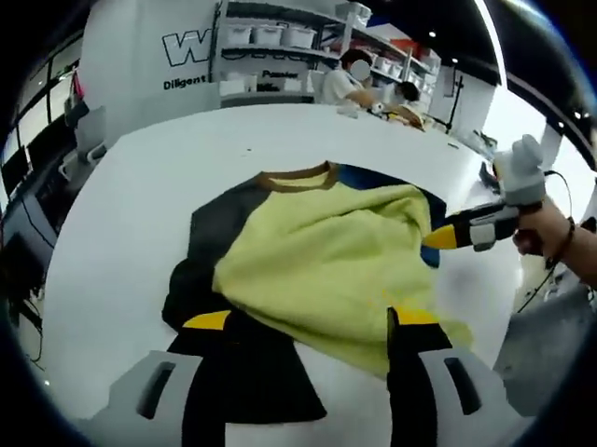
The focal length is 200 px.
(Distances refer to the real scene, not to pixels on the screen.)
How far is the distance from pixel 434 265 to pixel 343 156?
12.35 inches

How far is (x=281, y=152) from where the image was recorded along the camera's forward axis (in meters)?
0.413

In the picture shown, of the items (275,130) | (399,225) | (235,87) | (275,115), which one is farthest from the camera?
(235,87)

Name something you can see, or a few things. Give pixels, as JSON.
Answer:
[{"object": "white table", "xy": [120, 205]}]

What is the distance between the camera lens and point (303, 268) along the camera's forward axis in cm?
18.5

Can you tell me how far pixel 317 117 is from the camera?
722 mm

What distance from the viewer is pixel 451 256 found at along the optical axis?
23.5cm

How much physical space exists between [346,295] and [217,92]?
1.116 metres

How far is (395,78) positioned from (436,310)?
3.666m

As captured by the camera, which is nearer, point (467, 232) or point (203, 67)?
point (467, 232)

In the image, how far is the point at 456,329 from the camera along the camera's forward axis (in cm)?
14.8

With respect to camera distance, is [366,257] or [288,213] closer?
[366,257]

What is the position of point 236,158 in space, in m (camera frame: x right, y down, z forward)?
(-0.136, -0.132, 0.373)

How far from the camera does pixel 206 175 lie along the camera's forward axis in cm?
32.0

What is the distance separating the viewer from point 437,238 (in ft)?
0.657

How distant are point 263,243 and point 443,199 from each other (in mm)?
397

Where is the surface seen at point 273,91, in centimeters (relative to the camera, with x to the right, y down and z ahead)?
(-30.7, -138.5, 173.4)

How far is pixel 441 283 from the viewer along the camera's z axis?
0.199 meters
